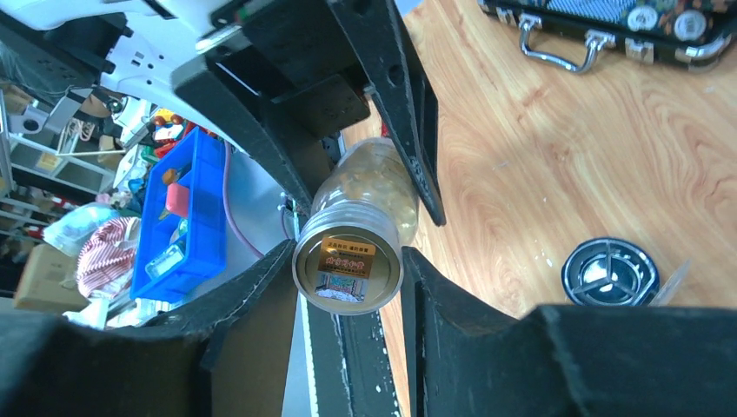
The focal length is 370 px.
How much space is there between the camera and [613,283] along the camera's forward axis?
0.328m

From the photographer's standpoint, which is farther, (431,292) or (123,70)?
(123,70)

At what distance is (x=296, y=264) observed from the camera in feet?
0.440

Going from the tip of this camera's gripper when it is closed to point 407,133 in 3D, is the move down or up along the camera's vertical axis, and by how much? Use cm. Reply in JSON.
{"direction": "up", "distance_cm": 5.2}

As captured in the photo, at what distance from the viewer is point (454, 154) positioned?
0.502m

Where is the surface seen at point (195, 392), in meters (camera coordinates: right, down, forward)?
(-0.028, 0.031, 0.062)

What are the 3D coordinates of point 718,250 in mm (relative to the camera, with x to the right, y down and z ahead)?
(292, 37, 305)

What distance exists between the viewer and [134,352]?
0.046 m

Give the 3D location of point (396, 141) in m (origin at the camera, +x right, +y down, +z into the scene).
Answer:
(0.015, -0.030, 0.174)

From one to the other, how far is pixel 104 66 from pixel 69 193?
15.081 feet

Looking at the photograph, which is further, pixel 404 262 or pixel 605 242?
pixel 605 242

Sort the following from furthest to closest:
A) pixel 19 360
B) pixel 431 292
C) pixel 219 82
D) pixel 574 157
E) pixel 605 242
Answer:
pixel 574 157 → pixel 605 242 → pixel 219 82 → pixel 431 292 → pixel 19 360

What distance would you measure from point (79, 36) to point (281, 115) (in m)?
0.338

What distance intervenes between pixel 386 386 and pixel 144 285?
1.821 ft

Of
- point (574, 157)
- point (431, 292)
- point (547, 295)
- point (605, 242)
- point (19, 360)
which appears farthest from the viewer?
point (574, 157)

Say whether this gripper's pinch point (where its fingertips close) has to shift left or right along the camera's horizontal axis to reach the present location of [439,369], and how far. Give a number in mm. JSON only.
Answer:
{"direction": "right", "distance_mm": 19}

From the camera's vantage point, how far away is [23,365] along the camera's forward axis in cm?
3.4

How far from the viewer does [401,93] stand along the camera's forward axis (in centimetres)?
16.4

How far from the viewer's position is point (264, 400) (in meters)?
0.098

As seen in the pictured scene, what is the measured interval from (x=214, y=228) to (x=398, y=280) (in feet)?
2.240

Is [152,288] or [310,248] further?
[152,288]

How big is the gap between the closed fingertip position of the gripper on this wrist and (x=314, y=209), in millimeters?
29

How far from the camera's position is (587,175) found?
1.278 feet

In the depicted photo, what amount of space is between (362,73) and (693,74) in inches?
14.52

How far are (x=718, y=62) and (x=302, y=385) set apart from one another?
1.928 feet

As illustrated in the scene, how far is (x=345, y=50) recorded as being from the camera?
17.4 centimetres

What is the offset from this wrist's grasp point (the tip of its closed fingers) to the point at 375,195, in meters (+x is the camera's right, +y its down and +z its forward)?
(0.011, -0.022, 0.007)
